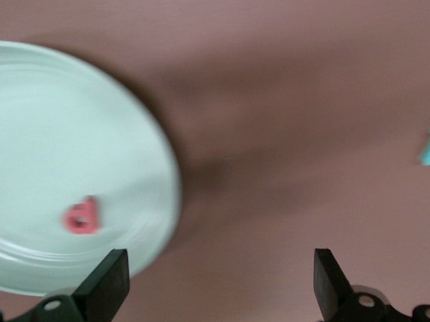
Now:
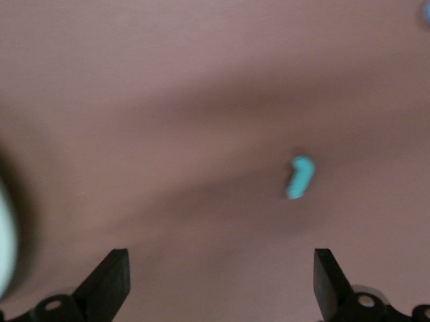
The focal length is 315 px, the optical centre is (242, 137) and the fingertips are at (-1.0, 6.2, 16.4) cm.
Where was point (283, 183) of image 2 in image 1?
[415, 149]
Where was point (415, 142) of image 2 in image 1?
out of view
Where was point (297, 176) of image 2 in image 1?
out of view
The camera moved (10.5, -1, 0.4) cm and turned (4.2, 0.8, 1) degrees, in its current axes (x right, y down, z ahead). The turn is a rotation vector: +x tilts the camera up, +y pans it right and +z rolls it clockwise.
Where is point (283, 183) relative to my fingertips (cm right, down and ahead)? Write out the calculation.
In image 1: (415, 149)
Lens distortion: small
Corrected for the turn = (415, 149) rotated by (-4.2, -0.8, -1) degrees = (411, 169)
Disparity in x = 411 - 283 = 128 px
Pixels from centre = 411 - 242 = 169 px
Depth = (focal length * move right - pixels from centre * move ahead) / disparity = (315 * 10.5 - 169 * 0.4) / 128 = (3307.5 - 67.6) / 128 = 3239.9 / 128 = 25.3 cm
Right of the camera = (x - centre x) * depth / focal length = (283 - 242) * 25.3 / 315 = 3.3 cm
Down from the camera = (y - centre y) * depth / focal length = (183 - 137) * 25.3 / 315 = 3.7 cm
Offset = (right, down, depth) - fingertips = (3.3, 3.7, 25.3) - (-1.0, 6.2, 16.4) = (4.3, -2.5, 8.9) cm
Between the fingers? no
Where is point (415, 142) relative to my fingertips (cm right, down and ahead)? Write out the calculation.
In image 1: out of view, so can't triangulate
Depth ~ 24.8 cm
Right of the camera = (x - centre x) * depth / focal length = (415 - 242) * 24.8 / 315 = 13.6 cm
Down from the camera = (y - centre y) * depth / focal length = (142 - 137) * 24.8 / 315 = 0.4 cm
Offset = (right, down, depth) - fingertips = (13.6, 0.4, 24.8) - (-1.0, 6.2, 16.4) = (14.6, -5.8, 8.4) cm
Between the fingers? no
